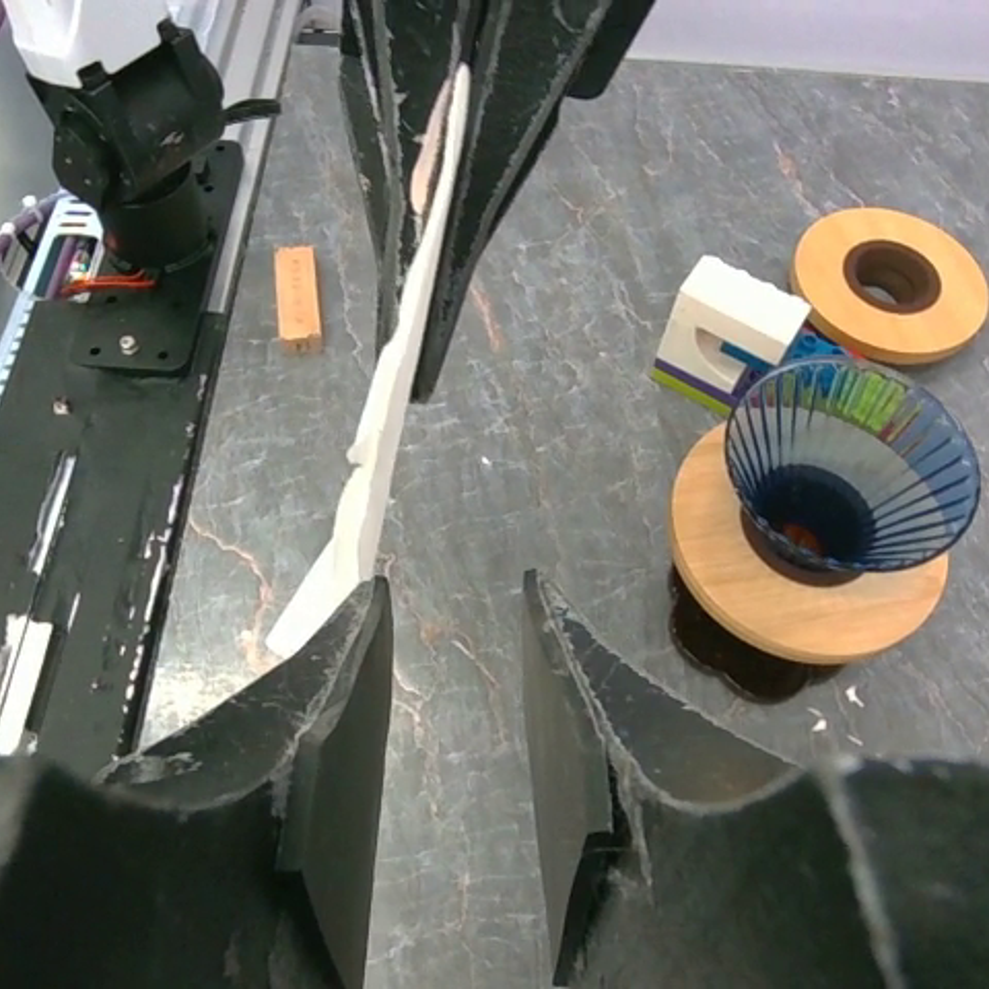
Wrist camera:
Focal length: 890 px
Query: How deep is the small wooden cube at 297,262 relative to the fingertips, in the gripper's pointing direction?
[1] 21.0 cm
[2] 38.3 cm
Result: [2] 38.3 cm
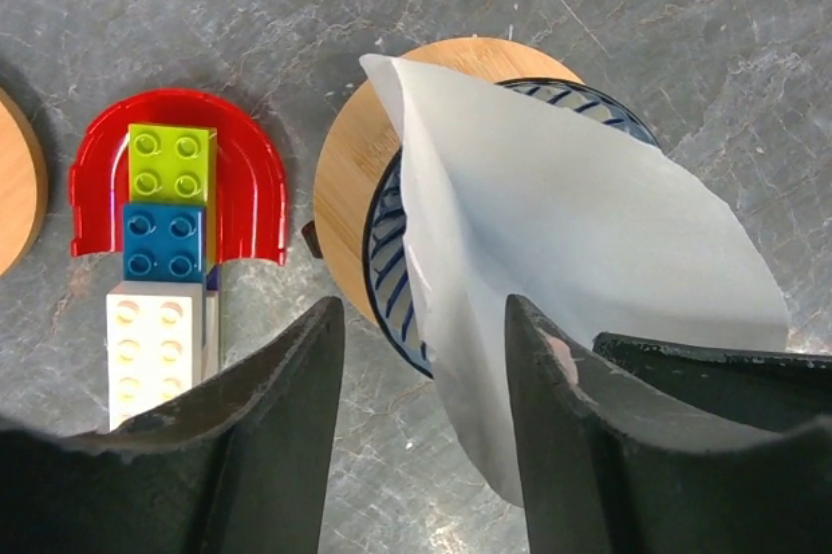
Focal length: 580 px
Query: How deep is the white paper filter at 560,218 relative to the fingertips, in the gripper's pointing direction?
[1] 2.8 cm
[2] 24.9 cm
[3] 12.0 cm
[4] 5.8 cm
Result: [1] 2.8 cm
